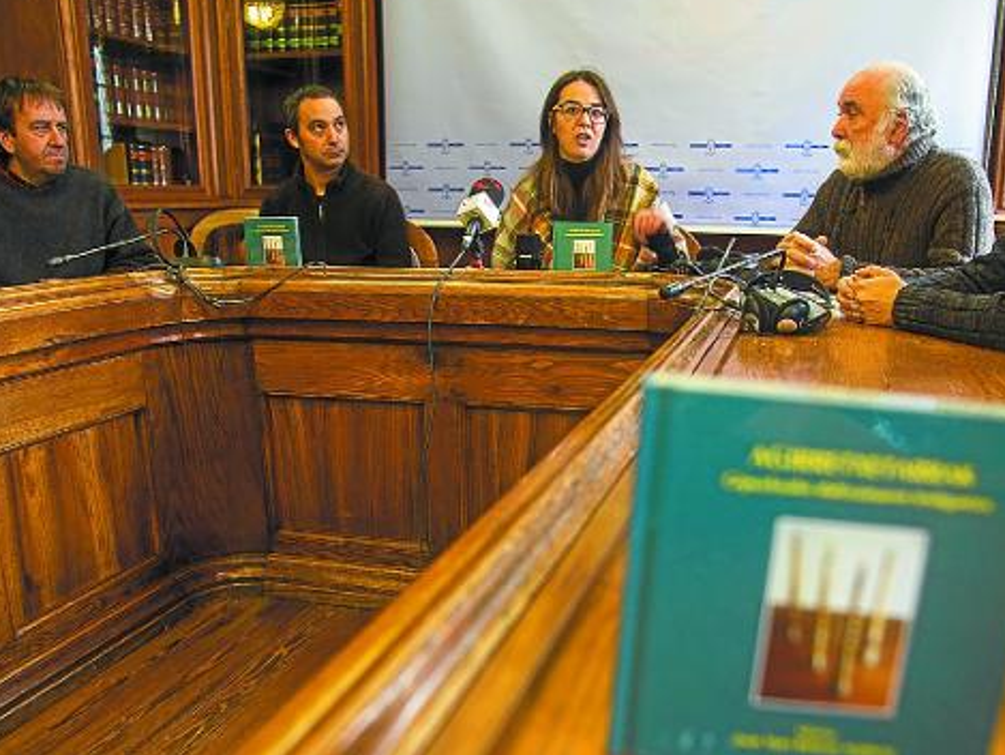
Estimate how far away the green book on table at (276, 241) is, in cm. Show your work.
Opposite edges: (242, 241), (300, 241)
Actual span across the line of sight ≈ 13.5 cm
Apparent span = 300 - 242 = 58 px
Focal length ≈ 850 px
Depth = focal length * actual span / apparent span = 850 * 13.5 / 58 = 197.8 cm
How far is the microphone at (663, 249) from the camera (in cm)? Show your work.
Opposite edges: (657, 231), (670, 268)
Actual span across the line of sight ≈ 10.3 cm
Apparent span = sqrt((670 - 657)^2 + (268 - 231)^2) = 39 px
Depth = focal length * actual span / apparent span = 850 * 10.3 / 39 = 224.5 cm
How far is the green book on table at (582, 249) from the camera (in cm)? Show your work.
Opposite edges: (551, 245), (614, 245)
Actual span across the line of sight ≈ 14.4 cm
Apparent span = 614 - 551 = 63 px
Depth = focal length * actual span / apparent span = 850 * 14.4 / 63 = 194.3 cm
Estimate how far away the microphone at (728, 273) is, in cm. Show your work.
Opposite edges: (660, 295), (782, 251)
Actual span across the line of sight ≈ 23.8 cm
Apparent span = sqrt((782 - 660)^2 + (295 - 251)^2) = 130 px
Depth = focal length * actual span / apparent span = 850 * 23.8 / 130 = 155.6 cm
